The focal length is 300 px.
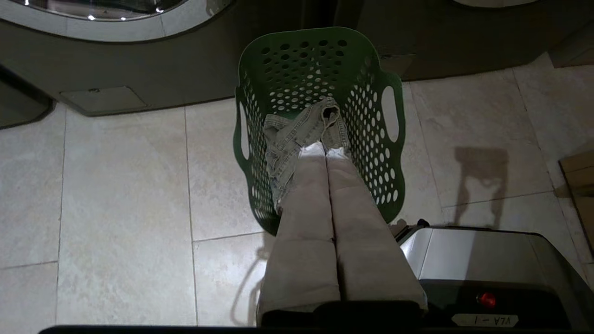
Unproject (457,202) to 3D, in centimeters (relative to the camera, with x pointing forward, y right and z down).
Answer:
(87.1, 46.2, 9.5)

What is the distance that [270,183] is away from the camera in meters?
0.813

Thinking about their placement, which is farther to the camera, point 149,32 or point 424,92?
point 424,92

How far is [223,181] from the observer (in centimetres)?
86.8

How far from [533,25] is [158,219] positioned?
109.6 centimetres

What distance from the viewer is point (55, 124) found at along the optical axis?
89.8 cm

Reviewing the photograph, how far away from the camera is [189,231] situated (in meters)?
0.830

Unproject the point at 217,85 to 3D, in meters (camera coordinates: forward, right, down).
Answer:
(0.840, -0.220, -0.233)

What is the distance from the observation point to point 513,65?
0.946 metres

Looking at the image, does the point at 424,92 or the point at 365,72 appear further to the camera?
the point at 424,92

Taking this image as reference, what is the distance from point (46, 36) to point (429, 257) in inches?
32.81

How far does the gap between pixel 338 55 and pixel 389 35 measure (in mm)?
146

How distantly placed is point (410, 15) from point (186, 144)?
0.676 m

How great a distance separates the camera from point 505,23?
28.54 inches

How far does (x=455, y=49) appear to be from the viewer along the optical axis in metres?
0.809

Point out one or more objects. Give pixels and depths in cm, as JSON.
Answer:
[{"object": "basket", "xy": [301, 65], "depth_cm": 71.5}, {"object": "clothes", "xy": [287, 139], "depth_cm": 80.8}]

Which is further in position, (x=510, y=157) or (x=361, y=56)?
(x=510, y=157)

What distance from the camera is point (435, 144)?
91.2 cm
